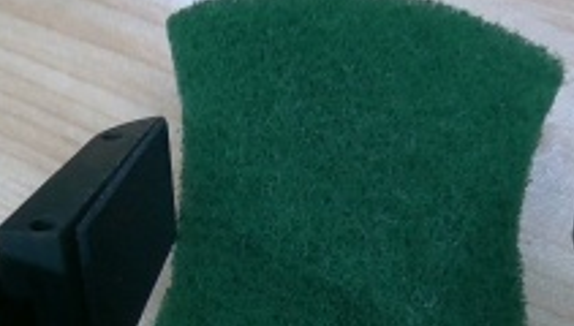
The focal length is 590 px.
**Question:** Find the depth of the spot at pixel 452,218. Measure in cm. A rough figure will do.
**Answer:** 9cm

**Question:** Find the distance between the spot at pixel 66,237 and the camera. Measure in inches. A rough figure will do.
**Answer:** 3in

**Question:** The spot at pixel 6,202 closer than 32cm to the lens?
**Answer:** yes

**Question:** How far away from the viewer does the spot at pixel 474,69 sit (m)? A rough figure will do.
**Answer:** 0.10m

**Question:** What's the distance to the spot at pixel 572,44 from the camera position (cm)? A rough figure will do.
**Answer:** 14cm

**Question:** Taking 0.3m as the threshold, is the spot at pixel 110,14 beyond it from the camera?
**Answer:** no

